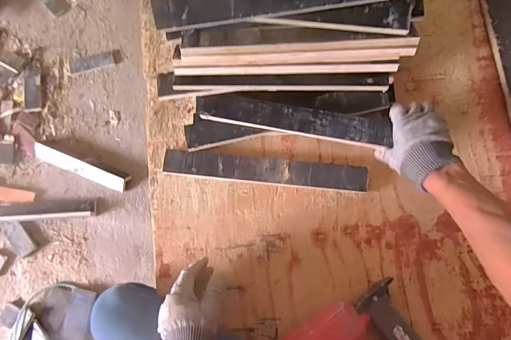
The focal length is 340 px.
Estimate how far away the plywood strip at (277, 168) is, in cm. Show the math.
Edge pixels: (163, 160), (367, 180)
Physical size ≈ 37.6 cm
Size in pixels = √((367 - 163)² + (180 - 160)²) = 205 px
Distance = focal length × physical size / size in pixels = 340 × 37.6 / 205 = 62.4 cm
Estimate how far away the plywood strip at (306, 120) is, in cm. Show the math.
Edge pixels: (197, 103), (391, 135)
Physical size ≈ 35.5 cm
Size in pixels = √((391 - 197)² + (135 - 103)²) = 197 px
Distance = focal length × physical size / size in pixels = 340 × 35.5 / 197 = 61.3 cm
